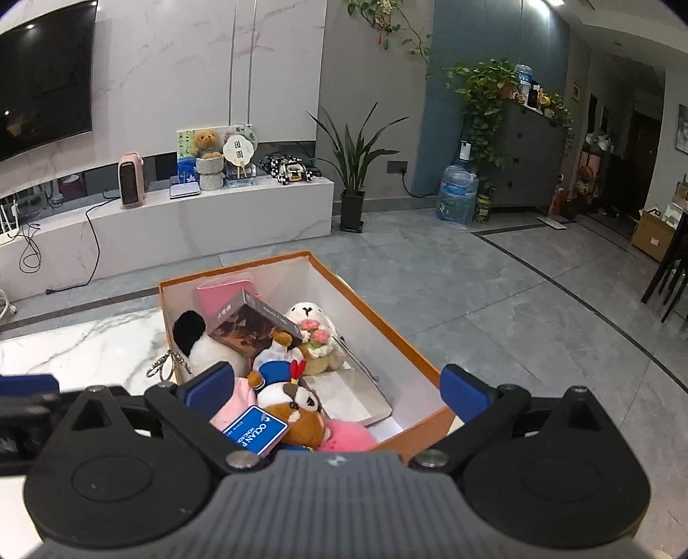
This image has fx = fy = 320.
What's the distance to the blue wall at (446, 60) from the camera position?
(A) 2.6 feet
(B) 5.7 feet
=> B
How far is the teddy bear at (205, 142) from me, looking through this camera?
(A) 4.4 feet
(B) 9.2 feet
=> A
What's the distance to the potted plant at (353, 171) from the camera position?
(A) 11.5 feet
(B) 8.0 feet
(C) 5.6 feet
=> C
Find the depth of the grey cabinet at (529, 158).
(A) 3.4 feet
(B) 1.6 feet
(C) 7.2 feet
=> C
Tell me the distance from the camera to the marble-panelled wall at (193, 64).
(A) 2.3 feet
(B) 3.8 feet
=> B
